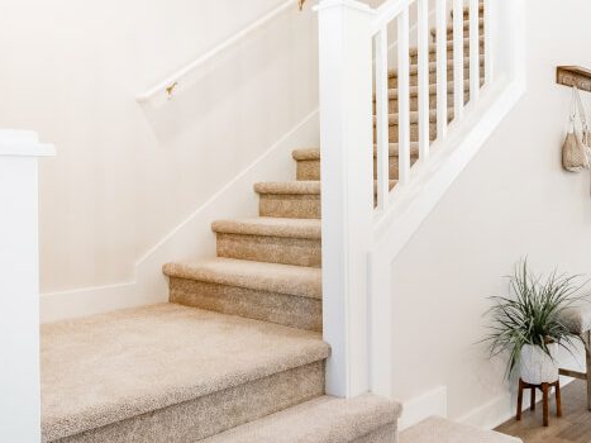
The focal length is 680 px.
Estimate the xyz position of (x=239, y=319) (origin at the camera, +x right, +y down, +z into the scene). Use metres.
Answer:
(-0.21, 0.38, 2.64)

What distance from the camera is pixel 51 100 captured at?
8.96 feet

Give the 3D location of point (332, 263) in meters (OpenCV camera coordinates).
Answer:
(0.12, 0.14, 2.24)

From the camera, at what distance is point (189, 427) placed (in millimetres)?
1849

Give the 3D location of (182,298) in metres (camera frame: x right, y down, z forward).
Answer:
(-0.49, 0.34, 3.02)

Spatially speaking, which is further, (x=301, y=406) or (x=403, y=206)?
(x=403, y=206)

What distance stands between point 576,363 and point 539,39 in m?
1.73

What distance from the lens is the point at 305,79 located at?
12.7ft

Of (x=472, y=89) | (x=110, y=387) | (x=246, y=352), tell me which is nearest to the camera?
(x=110, y=387)

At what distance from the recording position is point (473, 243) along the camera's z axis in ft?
9.37

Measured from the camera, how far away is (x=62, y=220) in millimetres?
2776

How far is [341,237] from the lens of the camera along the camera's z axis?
2217 mm

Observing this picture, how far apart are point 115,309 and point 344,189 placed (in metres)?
1.25

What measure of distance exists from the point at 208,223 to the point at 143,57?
0.81m

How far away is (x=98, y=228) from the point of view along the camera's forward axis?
2901 mm

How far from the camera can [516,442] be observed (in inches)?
89.6

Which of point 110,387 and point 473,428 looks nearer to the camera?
point 110,387

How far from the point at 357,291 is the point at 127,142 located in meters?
1.32

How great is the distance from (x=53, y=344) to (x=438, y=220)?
146 cm

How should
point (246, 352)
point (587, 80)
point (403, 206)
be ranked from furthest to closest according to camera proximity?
1. point (587, 80)
2. point (403, 206)
3. point (246, 352)

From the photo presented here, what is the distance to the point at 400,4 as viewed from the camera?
249 centimetres

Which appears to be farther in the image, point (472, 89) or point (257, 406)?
point (472, 89)

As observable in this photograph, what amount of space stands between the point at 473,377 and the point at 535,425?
1.24ft
